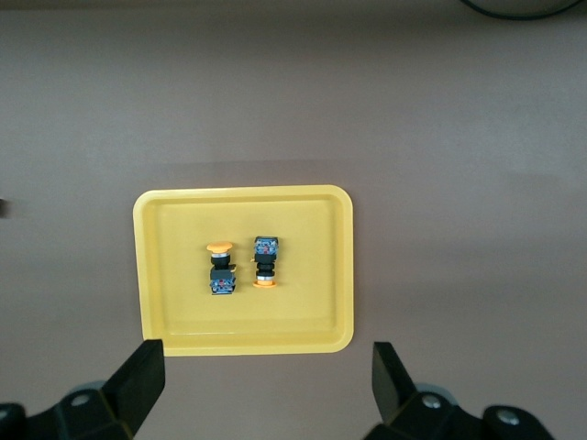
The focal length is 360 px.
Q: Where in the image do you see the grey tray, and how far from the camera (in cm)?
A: No grey tray in view, so I can't say.
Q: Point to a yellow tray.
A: [151, 276]
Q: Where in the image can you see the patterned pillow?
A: I can't tell, because I don't see any patterned pillow.
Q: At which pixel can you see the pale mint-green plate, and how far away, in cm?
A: I can't find the pale mint-green plate in this picture.
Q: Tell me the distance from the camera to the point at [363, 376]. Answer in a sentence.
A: It's roughly 59.4 cm from the lens.
